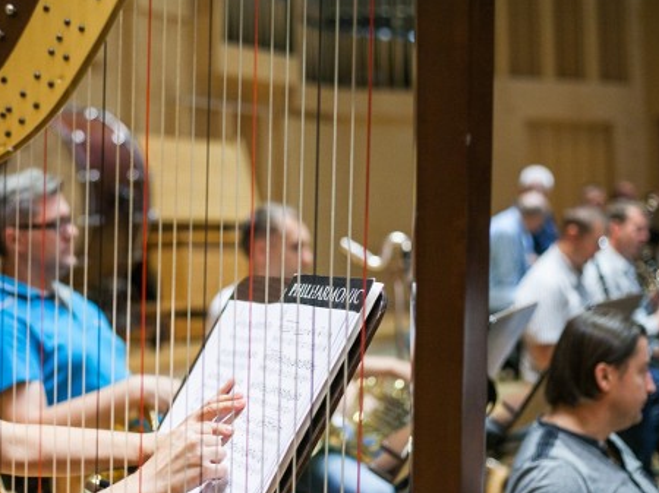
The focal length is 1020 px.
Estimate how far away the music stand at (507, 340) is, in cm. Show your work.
Edges: (531, 302), (493, 379)
Physical size ≈ 24.5 cm
Size in pixels = √((531 − 493)² + (379 − 302)²) = 86 px
Distance = focal length × physical size / size in pixels = 1020 × 24.5 / 86 = 290.6 cm
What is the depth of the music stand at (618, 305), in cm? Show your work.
Edges: (587, 308), (642, 295)
Physical size ≈ 17.4 cm
Size in pixels = √((642 − 587)² + (308 − 295)²) = 57 px
Distance = focal length × physical size / size in pixels = 1020 × 17.4 / 57 = 311.4 cm
